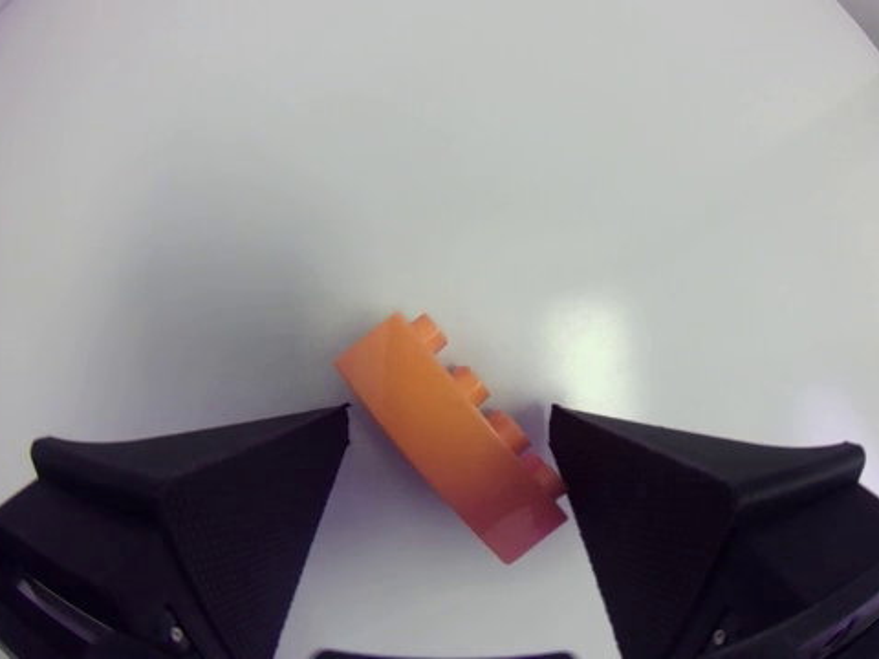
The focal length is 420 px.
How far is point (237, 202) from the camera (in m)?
0.12
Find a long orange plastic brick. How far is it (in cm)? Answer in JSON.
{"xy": [464, 445], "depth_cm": 10.2}
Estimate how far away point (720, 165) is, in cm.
12.9
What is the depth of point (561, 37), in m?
0.13
